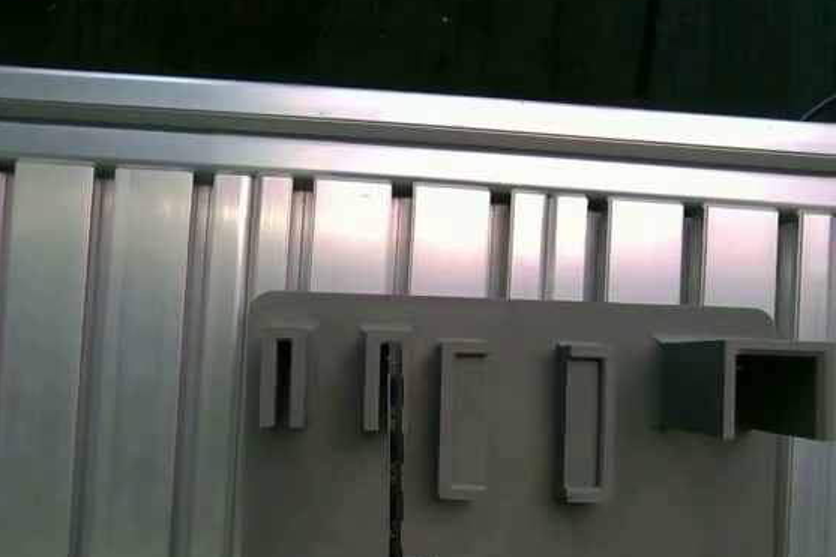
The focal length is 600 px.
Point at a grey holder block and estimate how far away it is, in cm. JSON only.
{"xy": [584, 364], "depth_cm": 22.1}
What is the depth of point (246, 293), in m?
0.23
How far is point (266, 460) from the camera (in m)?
0.23
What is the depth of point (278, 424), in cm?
20.8
